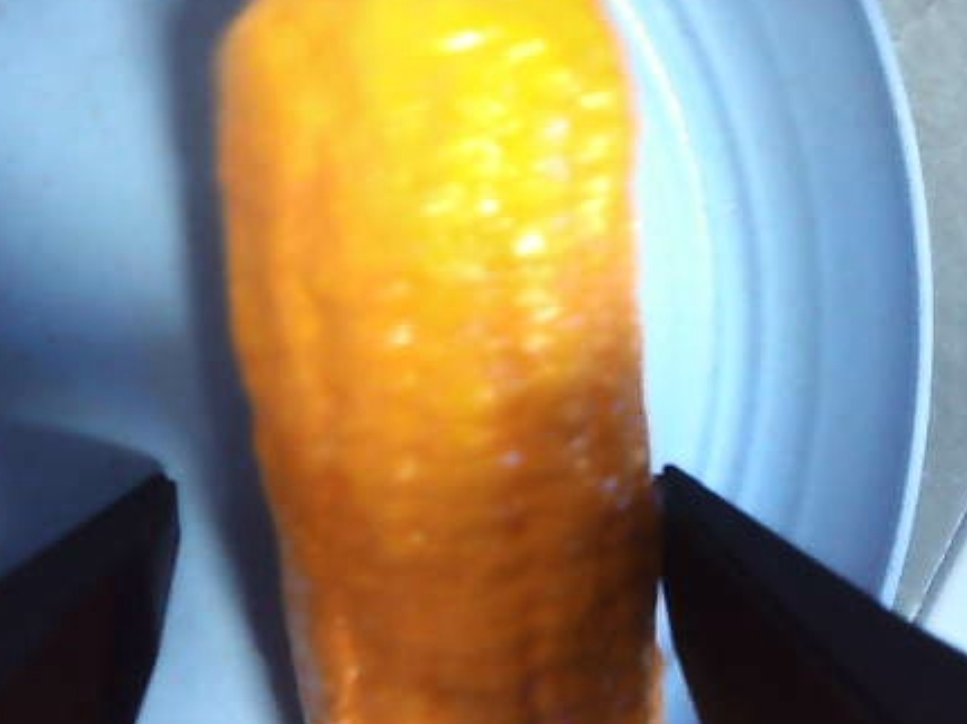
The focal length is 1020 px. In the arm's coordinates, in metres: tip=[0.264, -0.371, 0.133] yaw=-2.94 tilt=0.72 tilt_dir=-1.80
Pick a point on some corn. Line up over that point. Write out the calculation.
Corn: at (447, 386)
Spot straight below the gripper: (426, 499)
Gap right in the picture ≈ -0.005 m, after correcting for the viewing angle (in raw pixels, the point is right of the landing spot)
Gap up in the picture ≈ 0.010 m
Picture right, in the arm's axes = (cos(yaw), sin(yaw)) = (cos(-2.94), sin(-2.94)) = (-0.980, -0.200)
Picture up, in the arm's axes = (-sin(yaw), cos(yaw)) = (0.200, -0.980)
Move = gap right · picture right + gap up · picture up = -0.005 · (-0.980, -0.200) + 0.010 · (0.200, -0.980) = (0.007, -0.009) m
New position = tip + move = (0.264, -0.371) + (0.007, -0.009) = (0.271, -0.380) m
Distance to move = √(0.007² + (-0.009)²) = 0.011 m
Already lined up (within 0.02 m)? 0.011 < 0.02, so yes
